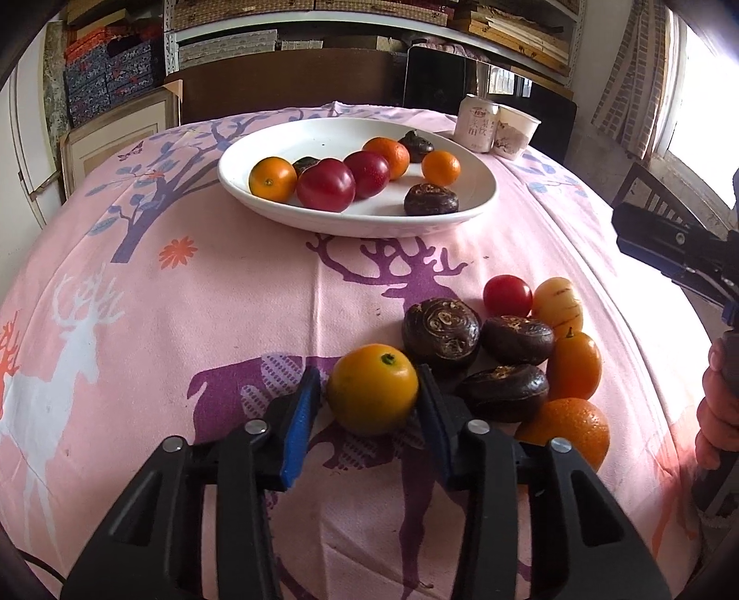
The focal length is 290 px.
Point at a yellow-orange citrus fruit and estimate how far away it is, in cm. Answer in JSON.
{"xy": [372, 393], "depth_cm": 9.9}
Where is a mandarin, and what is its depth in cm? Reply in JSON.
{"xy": [568, 426], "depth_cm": 8.0}
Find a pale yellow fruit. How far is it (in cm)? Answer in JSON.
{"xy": [557, 304], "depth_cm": 13.3}
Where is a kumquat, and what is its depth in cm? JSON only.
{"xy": [574, 366], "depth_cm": 11.2}
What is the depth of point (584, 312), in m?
0.18
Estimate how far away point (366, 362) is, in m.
0.10
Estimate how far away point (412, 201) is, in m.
0.20
